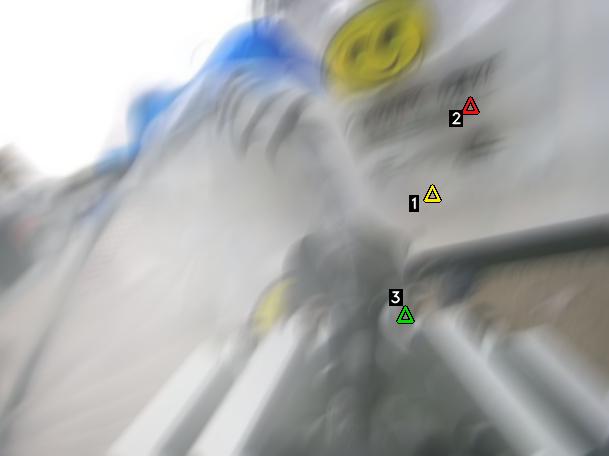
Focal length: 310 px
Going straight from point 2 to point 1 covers 0.091 m.
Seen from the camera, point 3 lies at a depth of 0.085 m.
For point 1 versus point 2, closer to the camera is point 2.
